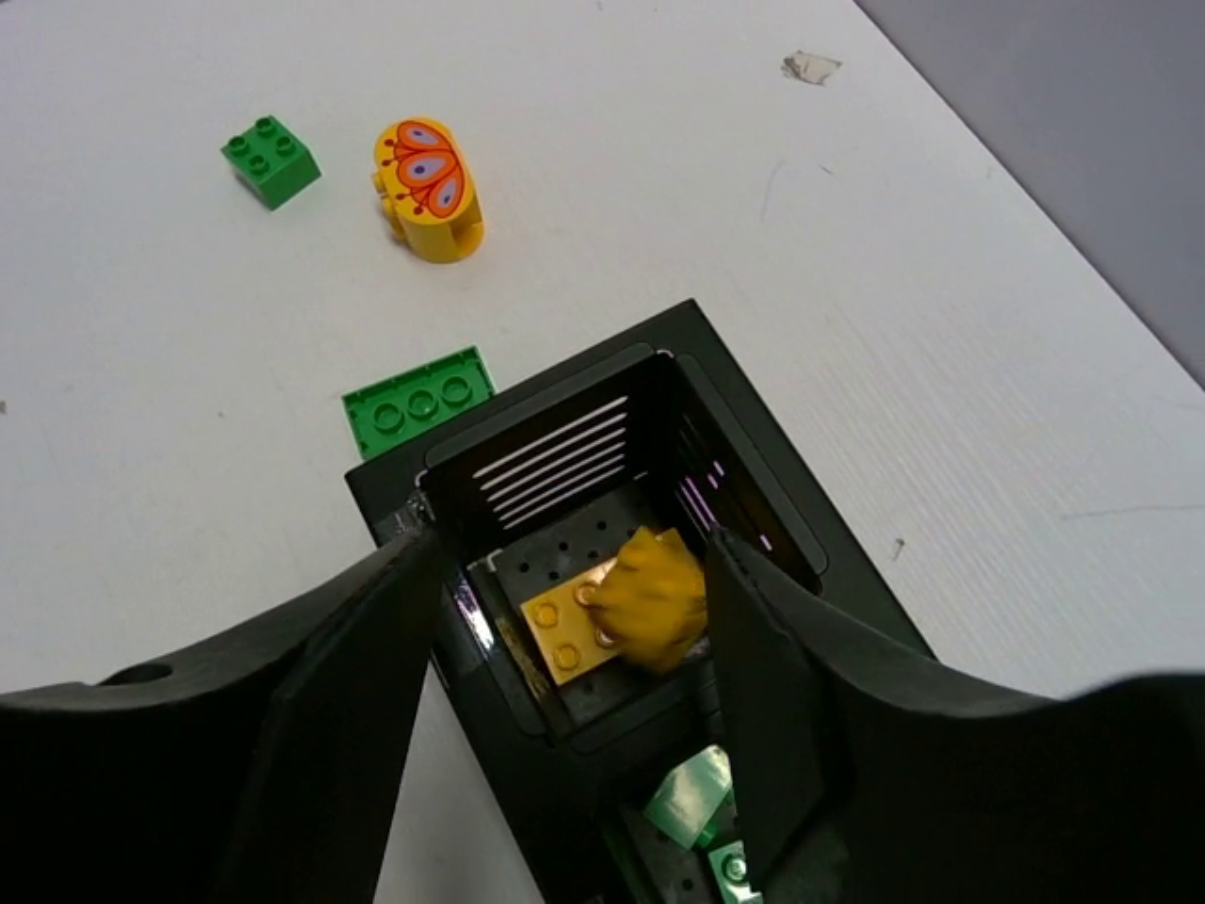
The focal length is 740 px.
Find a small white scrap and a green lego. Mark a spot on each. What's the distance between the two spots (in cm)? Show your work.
Small white scrap: pixel (804, 66), depth ≈ 40.2 cm
Green lego: pixel (266, 155), depth ≈ 36.0 cm
Difference in the image plane ≈ 28.5 cm
Depth difference = 40.2 - 36.0 = 4.2 cm
Total distance = sqrt(difference in the image plane^2 + depth difference^2) = sqrt(28.5^2 + 4.2^2) = 28.8 cm
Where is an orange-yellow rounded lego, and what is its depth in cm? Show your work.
Pixel: (424, 187)
Edges: (403, 121), (449, 260)
Size in pixels = sqrt((449 - 403)^2 + (260 - 121)^2) = 146 px
Real size ≈ 6.9 cm
Depth = focal length * real size / size in pixels = 740 * 6.9 / 146 = 35.0 cm
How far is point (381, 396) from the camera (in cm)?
33.1
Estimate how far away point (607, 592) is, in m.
0.236
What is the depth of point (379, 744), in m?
0.108
